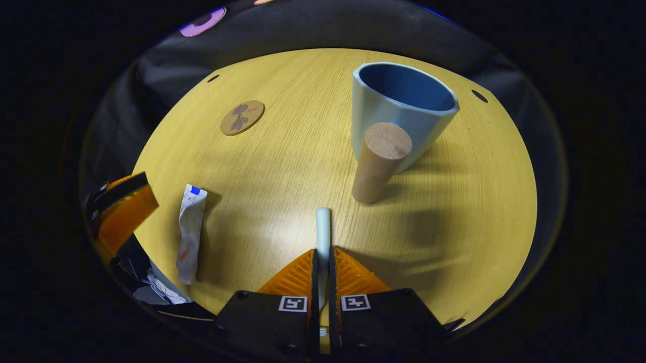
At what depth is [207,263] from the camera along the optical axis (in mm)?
149

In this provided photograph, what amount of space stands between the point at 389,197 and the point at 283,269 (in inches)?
4.80

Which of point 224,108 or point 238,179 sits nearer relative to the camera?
point 238,179

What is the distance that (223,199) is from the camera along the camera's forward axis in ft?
0.574

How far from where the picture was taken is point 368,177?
0.087 m

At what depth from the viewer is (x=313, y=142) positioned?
0.185 m

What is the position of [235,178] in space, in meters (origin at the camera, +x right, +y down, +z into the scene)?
(-0.111, -0.011, 0.182)

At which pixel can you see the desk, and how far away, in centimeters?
[282, 166], 17.9 centimeters

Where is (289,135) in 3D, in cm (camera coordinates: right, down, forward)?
(-4.4, -7.1, 19.3)

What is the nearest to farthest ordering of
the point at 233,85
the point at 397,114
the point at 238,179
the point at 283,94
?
the point at 397,114
the point at 238,179
the point at 283,94
the point at 233,85

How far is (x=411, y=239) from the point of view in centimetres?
13.6

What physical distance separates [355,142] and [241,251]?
17.8 cm

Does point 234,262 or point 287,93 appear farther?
point 287,93

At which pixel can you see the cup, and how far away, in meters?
[404, 109], 0.070 meters

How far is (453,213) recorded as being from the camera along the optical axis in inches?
5.39

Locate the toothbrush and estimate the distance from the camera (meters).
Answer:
[322, 230], 0.142 meters

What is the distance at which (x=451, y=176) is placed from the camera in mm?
150

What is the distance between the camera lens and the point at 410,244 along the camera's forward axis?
0.135m

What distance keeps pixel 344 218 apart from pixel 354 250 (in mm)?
37

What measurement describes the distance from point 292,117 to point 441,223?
23.6cm
